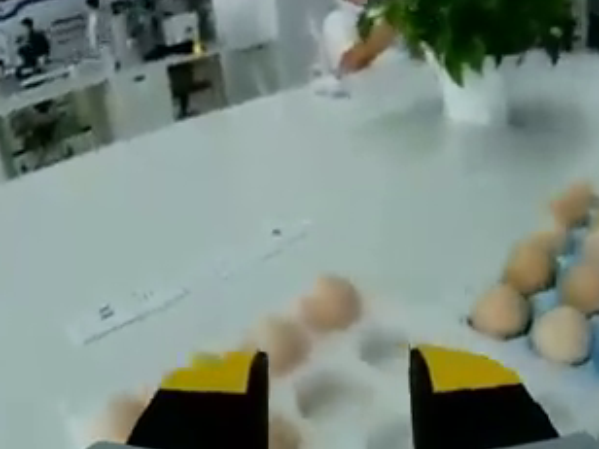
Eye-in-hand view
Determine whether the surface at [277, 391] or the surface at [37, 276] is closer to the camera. The surface at [277, 391].
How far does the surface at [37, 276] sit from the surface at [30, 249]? About 84 millimetres.
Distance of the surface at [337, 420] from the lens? About 207 millimetres.
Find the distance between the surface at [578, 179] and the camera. About 449 millimetres.
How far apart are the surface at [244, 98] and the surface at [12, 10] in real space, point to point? About 3853 millimetres.
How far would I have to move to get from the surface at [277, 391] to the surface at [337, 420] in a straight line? About 39 millimetres.
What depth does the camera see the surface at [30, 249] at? About 472 millimetres.
